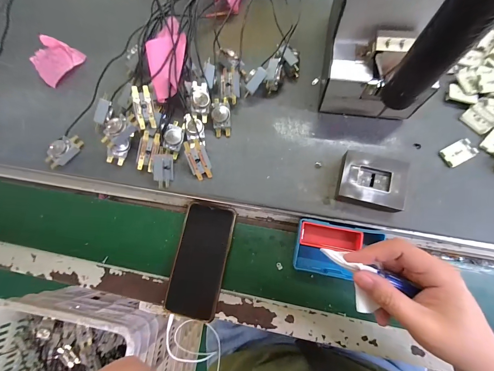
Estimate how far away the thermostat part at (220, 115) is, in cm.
37.7
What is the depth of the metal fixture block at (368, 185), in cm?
33.2
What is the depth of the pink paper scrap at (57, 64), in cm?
45.8
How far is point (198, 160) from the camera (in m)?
0.354
